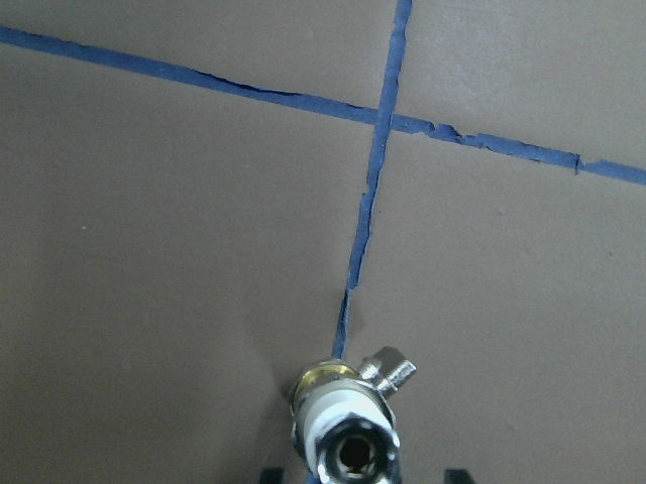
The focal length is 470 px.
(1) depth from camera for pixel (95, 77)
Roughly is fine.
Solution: That's 11 inches.
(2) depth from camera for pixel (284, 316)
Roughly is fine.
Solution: That's 11 inches.
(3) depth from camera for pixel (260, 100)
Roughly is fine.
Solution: That's 11 inches.
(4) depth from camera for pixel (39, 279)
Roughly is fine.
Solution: That's 10 inches.
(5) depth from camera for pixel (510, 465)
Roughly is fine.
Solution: That's 11 inches.
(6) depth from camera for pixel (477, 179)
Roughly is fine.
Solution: That's 11 inches.
